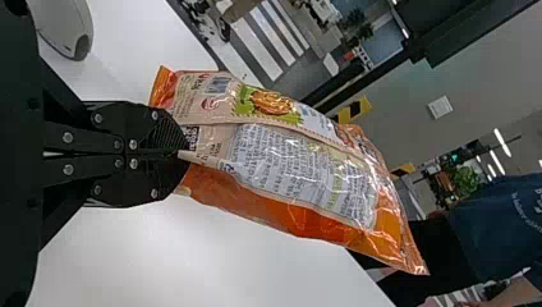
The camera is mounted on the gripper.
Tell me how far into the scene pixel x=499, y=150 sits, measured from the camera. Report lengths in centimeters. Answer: 690.5 cm
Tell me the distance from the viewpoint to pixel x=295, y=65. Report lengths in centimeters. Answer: 412.9 cm
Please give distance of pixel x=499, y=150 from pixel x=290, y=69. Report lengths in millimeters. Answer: 6320 mm
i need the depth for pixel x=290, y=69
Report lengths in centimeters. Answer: 381.4 cm
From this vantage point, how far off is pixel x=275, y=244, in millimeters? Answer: 498 mm
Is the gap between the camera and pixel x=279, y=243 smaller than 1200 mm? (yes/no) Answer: yes
